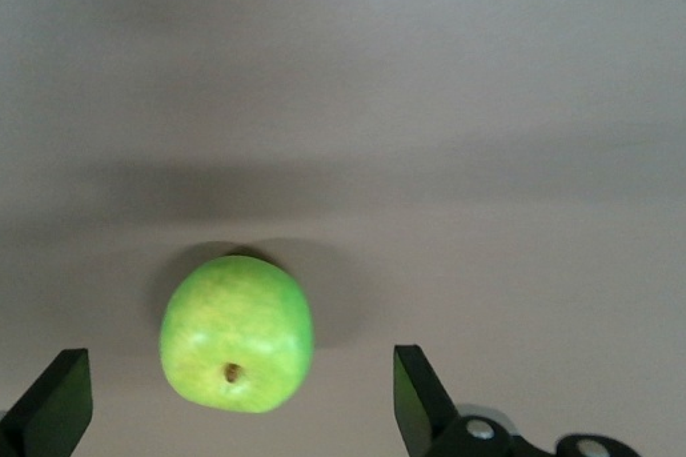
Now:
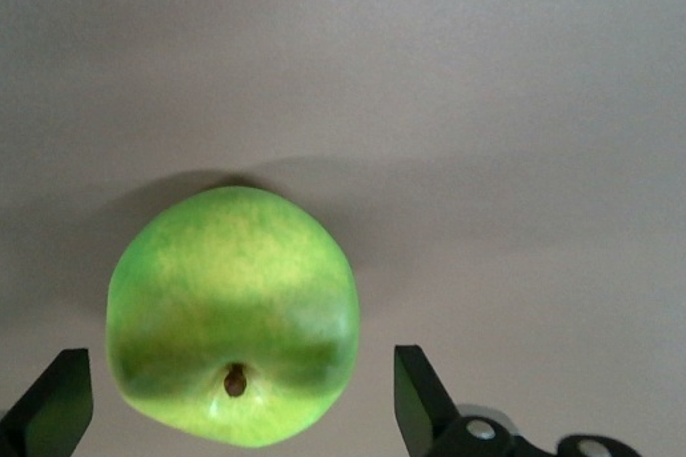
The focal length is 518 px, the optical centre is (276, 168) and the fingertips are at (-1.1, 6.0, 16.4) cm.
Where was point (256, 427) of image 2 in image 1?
[253, 398]
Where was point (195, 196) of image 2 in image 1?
[213, 261]
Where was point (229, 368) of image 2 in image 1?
[226, 366]
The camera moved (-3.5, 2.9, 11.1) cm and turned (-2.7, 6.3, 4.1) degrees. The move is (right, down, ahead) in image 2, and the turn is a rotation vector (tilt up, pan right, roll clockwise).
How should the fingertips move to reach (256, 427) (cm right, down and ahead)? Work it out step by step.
In image 1: (253, 398)
Lens distortion: small
Without the rotation = (253, 398) rotated by (2.7, -6.3, -4.1) degrees = (212, 374)
Shift in y = 374 - 427 = -53 px
Pixels from centre = 374 - 168 = 206 px
Depth = (focal length × move down - pixels from centre × move ahead) / shift = (518 × 2.9 - 206 × 11.1) / (-53) = (1502.2 - 2286.6) / (-53) = -784.4 / (-53) = 14.8 cm
Right of the camera = (x - centre x) × depth / focal length = (256 - 276) × 14.8 / 518 = -0.6 cm
Down from the camera = (y - centre y) × depth / focal length = (427 - 168) × 14.8 / 518 = 7.4 cm
Offset = (right, down, depth) - fingertips = (-0.6, 7.4, 14.8) - (-1.1, 6.0, 16.4) = (0.5, 1.4, -1.6) cm
Between the fingers? maybe
